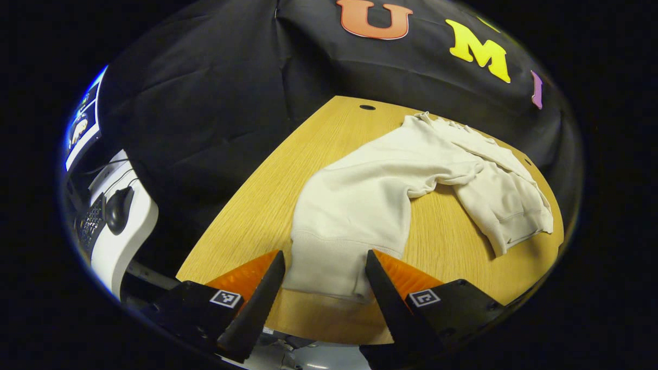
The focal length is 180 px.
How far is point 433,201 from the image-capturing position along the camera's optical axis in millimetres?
197

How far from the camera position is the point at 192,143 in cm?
44.9

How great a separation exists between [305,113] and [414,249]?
0.762 metres

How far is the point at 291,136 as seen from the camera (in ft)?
1.041

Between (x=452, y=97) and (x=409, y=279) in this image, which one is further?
(x=452, y=97)

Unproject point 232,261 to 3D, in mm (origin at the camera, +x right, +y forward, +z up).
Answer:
(-94, 135, -84)

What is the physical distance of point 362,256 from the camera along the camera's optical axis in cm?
14.0

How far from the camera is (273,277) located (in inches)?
4.16

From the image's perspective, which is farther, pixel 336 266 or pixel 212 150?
pixel 212 150

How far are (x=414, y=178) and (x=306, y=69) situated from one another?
686 millimetres

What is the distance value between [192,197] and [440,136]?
0.827m

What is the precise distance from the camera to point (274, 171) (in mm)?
235

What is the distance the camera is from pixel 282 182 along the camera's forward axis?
219 mm

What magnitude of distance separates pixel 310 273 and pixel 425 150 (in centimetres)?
28.2

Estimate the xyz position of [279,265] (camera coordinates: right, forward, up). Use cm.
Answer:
(-4.0, 12.1, -7.2)

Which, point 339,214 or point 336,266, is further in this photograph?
point 339,214

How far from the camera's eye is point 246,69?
444mm

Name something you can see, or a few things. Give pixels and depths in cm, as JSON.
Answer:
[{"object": "wooden table", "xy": [264, 203], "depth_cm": 19.2}, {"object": "sweatshirt", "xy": [395, 187], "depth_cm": 18.8}]
